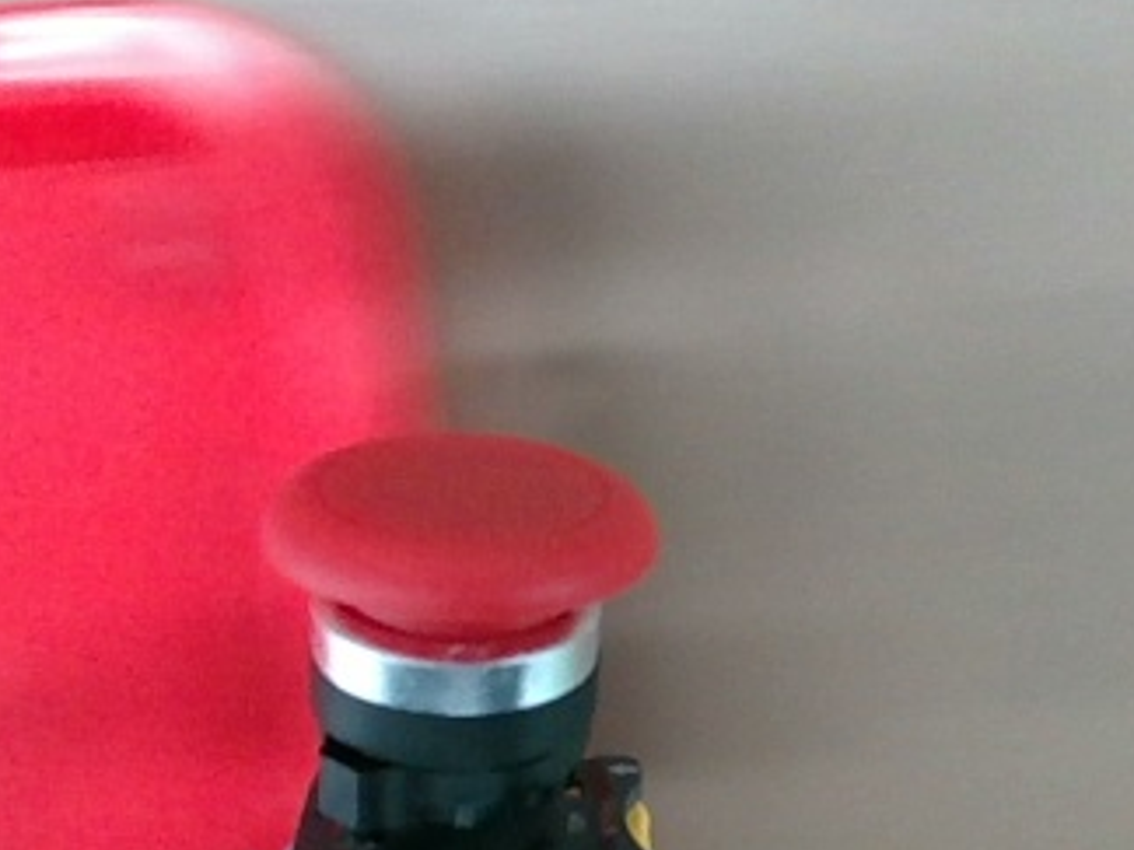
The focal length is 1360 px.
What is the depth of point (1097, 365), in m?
0.235
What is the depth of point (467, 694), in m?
0.122
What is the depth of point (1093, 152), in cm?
22.5
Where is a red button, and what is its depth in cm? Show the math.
Pixel: (442, 533)
Edge pixels: (267, 538), (656, 538)
Apparent span = 656 - 267 = 389 px
True span ~ 3.7 cm
Distance from the camera = focal length * true span / apparent span = 1360 * 3.7 / 389 = 12.9 cm
